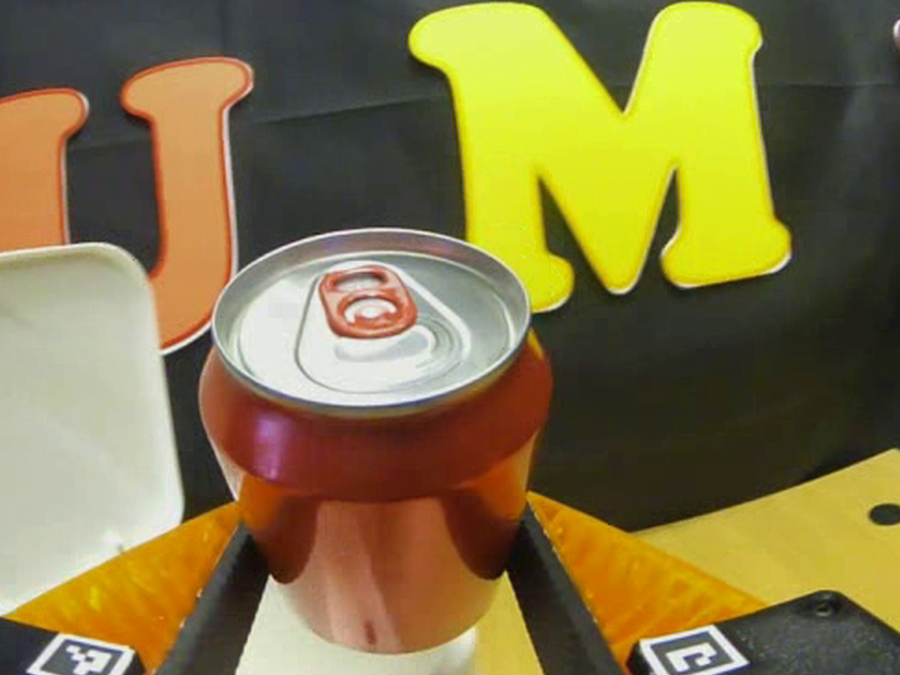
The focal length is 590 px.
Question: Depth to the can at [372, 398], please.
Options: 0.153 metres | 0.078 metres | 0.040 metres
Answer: 0.078 metres

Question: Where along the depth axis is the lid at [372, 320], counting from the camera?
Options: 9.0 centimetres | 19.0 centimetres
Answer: 9.0 centimetres

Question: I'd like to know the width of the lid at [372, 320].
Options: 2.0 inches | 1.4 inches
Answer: 2.0 inches

